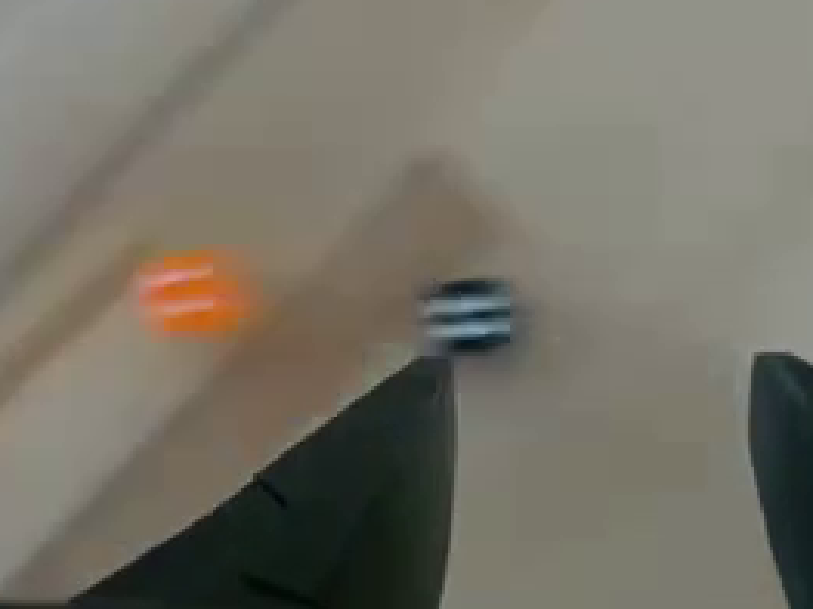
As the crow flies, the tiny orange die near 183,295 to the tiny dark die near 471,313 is 5.7 cm.
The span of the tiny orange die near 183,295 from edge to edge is 2.1 cm.
